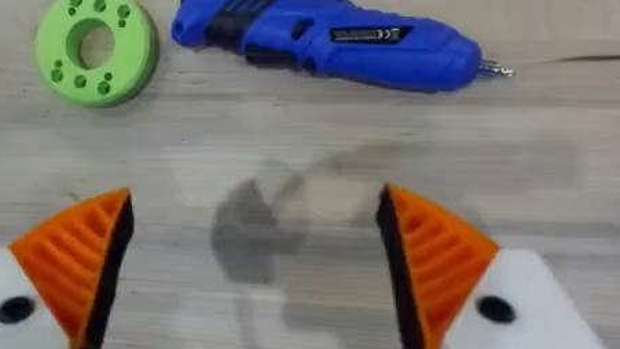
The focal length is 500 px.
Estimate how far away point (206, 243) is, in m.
0.37
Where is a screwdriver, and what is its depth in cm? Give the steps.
Location: (320, 36)
Edge pixels: (178, 12), (500, 63)
Size in pixels = √((500 − 178)² + (63 − 12)²) = 326 px
Real size ≈ 22.2 cm
Distance from the camera = focal length × real size / size in pixels = 500 × 22.2 / 326 = 34.0 cm
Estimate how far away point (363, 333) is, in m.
0.35
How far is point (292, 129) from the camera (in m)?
0.36
